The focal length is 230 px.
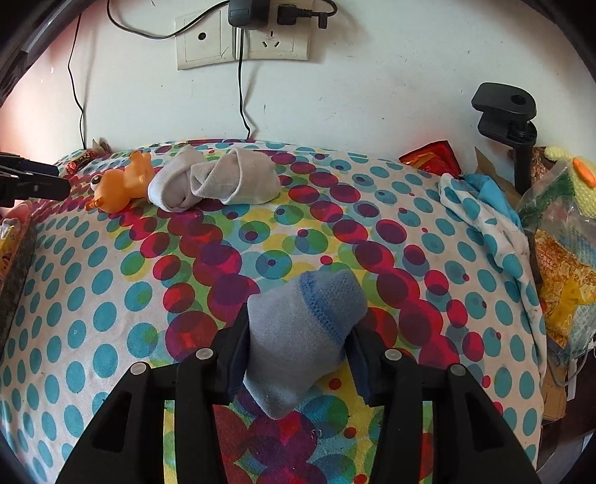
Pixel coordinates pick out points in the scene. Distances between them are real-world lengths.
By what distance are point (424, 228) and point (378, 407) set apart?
0.155 meters

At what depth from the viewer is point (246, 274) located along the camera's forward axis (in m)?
0.147

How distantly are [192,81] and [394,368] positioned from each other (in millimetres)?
343

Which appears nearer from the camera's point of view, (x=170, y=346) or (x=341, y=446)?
(x=341, y=446)

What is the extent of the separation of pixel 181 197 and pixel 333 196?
133 millimetres

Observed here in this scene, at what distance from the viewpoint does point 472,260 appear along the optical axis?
163mm

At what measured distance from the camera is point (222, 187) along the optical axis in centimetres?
15.7

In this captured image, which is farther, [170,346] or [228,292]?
[228,292]

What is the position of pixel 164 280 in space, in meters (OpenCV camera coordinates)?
(-0.092, 0.019, 0.140)

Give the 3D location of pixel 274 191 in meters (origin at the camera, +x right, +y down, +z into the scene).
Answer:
(-0.018, -0.051, 0.184)

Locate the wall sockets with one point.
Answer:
(270, 48)

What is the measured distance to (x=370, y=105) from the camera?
0.219m

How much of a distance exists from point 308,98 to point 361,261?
20.2 cm

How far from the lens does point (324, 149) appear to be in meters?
0.263

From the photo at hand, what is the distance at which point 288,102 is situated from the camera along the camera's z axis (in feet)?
0.763

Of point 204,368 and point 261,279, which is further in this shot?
point 261,279

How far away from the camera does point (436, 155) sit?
0.230m

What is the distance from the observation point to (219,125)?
0.865 feet
